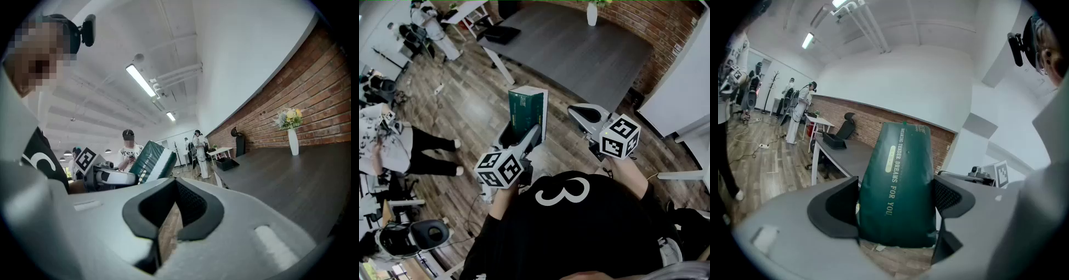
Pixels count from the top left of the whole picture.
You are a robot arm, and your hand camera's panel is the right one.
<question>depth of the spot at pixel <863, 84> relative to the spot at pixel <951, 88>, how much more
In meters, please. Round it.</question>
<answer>0.5</answer>
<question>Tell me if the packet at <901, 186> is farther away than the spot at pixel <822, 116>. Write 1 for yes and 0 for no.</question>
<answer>0</answer>
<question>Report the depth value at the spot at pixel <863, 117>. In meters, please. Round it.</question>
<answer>1.5</answer>
